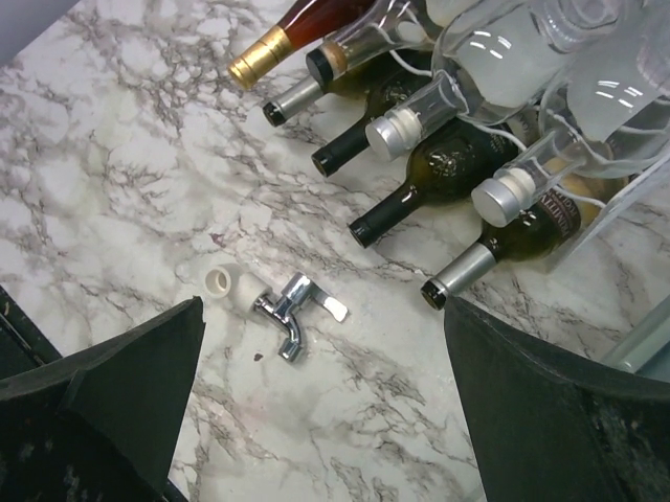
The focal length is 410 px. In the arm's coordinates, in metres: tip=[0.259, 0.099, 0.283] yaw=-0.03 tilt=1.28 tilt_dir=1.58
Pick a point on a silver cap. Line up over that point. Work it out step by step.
Silver cap: pixel (496, 203)
Spot straight below the gripper: (370, 384)
Offset right in the image ≈ 0.097 m
Offset up in the image ≈ 0.094 m
Image right, in the arm's axes = (cos(yaw), sin(yaw)) = (cos(-0.03), sin(-0.03)) = (1.000, -0.030)
Image up, in the arm's axes = (-sin(yaw), cos(yaw)) = (0.030, 1.000)
Move = offset right × image right + offset up × image up = 0.097 × (1.000, -0.030) + 0.094 × (0.030, 1.000) = (0.100, 0.091) m
Target = tip + move = (0.259, 0.099) + (0.100, 0.091) = (0.359, 0.190) m
Distance to move = √(0.100² + 0.091²) = 0.135 m
Already lined up (within 0.02 m)? 0.135 ≥ 0.02, so no
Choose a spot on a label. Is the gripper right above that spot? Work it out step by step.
Label: pixel (559, 206)
Spot straight below the gripper: (370, 384)
Offset right in the image ≈ 0.174 m
Offset up in the image ≈ 0.133 m
Image right, in the arm's axes = (cos(yaw), sin(yaw)) = (cos(-0.03), sin(-0.03)) = (1.000, -0.030)
Image up, in the arm's axes = (-sin(yaw), cos(yaw)) = (0.030, 1.000)
Move = offset right × image right + offset up × image up = 0.174 × (1.000, -0.030) + 0.133 × (0.030, 1.000) = (0.178, 0.128) m
Target = tip + move = (0.259, 0.099) + (0.178, 0.128) = (0.437, 0.227) m
Distance to move = √(0.178² + 0.128²) = 0.219 m
Lined up (within 0.02 m)? 0.219 ≥ 0.02, so no
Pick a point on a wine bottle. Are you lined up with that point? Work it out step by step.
Wine bottle: pixel (310, 20)
Spot straight below the gripper: (370, 384)
Offset right in the image ≈ -0.033 m
Offset up in the image ≈ 0.314 m
Image right, in the arm's axes = (cos(yaw), sin(yaw)) = (cos(-0.03), sin(-0.03)) = (1.000, -0.030)
Image up, in the arm's axes = (-sin(yaw), cos(yaw)) = (0.030, 1.000)
Move = offset right × image right + offset up × image up = -0.033 × (1.000, -0.030) + 0.314 × (0.030, 1.000) = (-0.024, 0.315) m
Target = tip + move = (0.259, 0.099) + (-0.024, 0.315) = (0.235, 0.414) m
Distance to move = √((-0.024)² + 0.315²) = 0.316 m
Lined up (within 0.02 m)? 0.316 ≥ 0.02, so no
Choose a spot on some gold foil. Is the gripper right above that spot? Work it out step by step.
Gold foil: pixel (273, 47)
Spot straight below the gripper: (370, 384)
Offset right in the image ≈ -0.069 m
Offset up in the image ≈ 0.291 m
Image right, in the arm's axes = (cos(yaw), sin(yaw)) = (cos(-0.03), sin(-0.03)) = (1.000, -0.030)
Image up, in the arm's axes = (-sin(yaw), cos(yaw)) = (0.030, 1.000)
Move = offset right × image right + offset up × image up = -0.069 × (1.000, -0.030) + 0.291 × (0.030, 1.000) = (-0.060, 0.293) m
Target = tip + move = (0.259, 0.099) + (-0.060, 0.293) = (0.199, 0.392) m
Distance to move = √((-0.060)² + 0.293²) = 0.299 m
Lined up (within 0.02 m)? 0.299 ≥ 0.02, so no
